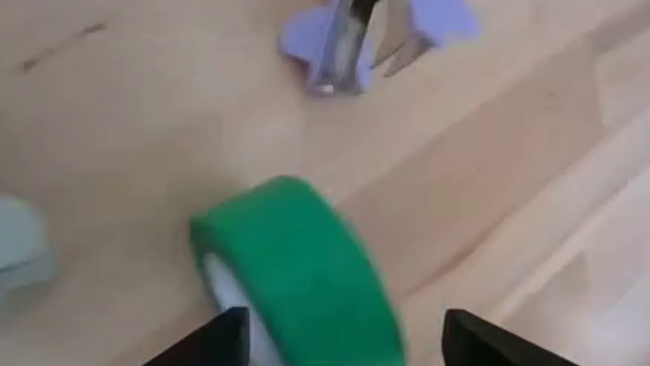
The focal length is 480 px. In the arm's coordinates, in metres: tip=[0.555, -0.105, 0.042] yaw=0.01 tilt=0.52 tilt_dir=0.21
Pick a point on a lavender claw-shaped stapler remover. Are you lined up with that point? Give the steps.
Lavender claw-shaped stapler remover: at (426, 17)
Spot straight below the gripper: (352, 331)
Offset right in the image ≈ 0.022 m
Offset up in the image ≈ 0.069 m
Image right, in the arm's axes = (cos(yaw), sin(yaw)) = (cos(0.01), sin(0.01)) = (1.000, 0.010)
Image up, in the arm's axes = (-sin(yaw), cos(yaw)) = (-0.010, 1.000)
Move = offset right × image right + offset up × image up = 0.022 × (1.000, 0.010) + 0.069 × (-0.010, 1.000) = (0.021, 0.069) m
Goal = tip + move = (0.555, -0.105) + (0.021, 0.069) = (0.576, -0.036) m
Length of the move = √(0.021² + 0.069²) = 0.072 m
Lined up (within 0.02 m)? 0.072 ≥ 0.02, so no
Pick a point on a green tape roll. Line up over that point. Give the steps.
Green tape roll: at (284, 265)
Spot straight below the gripper: (352, 331)
Offset right in the image ≈ -0.015 m
Offset up in the image ≈ 0.016 m
Image right, in the arm's axes = (cos(yaw), sin(yaw)) = (cos(0.01), sin(0.01)) = (1.000, 0.010)
Image up, in the arm's axes = (-sin(yaw), cos(yaw)) = (-0.010, 1.000)
Move = offset right × image right + offset up × image up = -0.015 × (1.000, 0.010) + 0.016 × (-0.010, 1.000) = (-0.015, 0.016) m
Goal = tip + move = (0.555, -0.105) + (-0.015, 0.016) = (0.540, -0.089) m
Length of the move = √((-0.015)² + 0.016²) = 0.022 m
Lined up to begin with (within 0.02 m)? 0.022 ≥ 0.02, so no
